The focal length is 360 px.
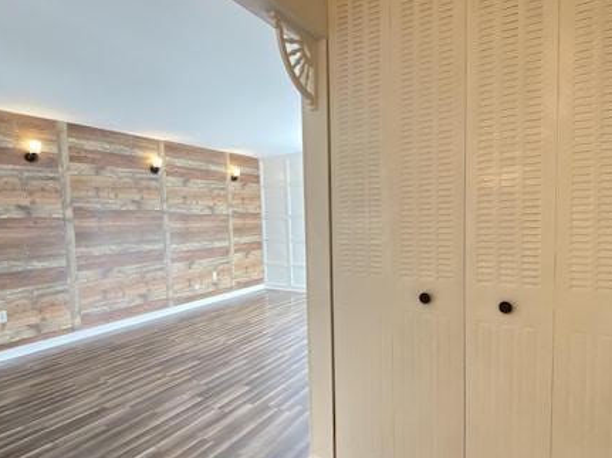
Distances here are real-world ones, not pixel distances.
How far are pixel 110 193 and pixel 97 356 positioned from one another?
6.86 ft

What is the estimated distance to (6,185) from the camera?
13.0 ft

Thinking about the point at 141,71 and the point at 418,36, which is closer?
the point at 418,36

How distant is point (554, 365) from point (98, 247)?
495cm

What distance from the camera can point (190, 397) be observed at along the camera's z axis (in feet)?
9.21

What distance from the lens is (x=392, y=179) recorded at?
1563mm

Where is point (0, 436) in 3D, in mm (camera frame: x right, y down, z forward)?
(-1992, 1371, 2427)

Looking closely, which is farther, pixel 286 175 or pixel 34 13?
pixel 286 175

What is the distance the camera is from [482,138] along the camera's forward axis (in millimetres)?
1372

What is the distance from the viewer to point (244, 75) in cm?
313

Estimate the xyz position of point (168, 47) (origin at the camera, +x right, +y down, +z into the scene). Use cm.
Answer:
(-92, -123, 256)

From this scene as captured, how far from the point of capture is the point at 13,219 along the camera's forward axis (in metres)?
4.00

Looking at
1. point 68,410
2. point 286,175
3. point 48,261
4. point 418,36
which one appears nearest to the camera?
point 418,36

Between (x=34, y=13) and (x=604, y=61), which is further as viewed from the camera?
(x=34, y=13)

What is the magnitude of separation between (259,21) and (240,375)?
274cm

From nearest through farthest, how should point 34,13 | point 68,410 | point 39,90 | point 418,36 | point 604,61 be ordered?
1. point 604,61
2. point 418,36
3. point 34,13
4. point 68,410
5. point 39,90

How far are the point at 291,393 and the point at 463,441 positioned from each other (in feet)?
5.32

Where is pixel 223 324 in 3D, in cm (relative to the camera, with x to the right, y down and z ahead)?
(-108, 130, 486)

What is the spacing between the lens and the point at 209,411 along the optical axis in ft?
8.46

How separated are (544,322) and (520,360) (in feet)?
0.58

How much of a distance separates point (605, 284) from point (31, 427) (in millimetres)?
3390

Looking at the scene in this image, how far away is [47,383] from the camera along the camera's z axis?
10.6 ft

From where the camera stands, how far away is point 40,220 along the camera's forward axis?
4.21m
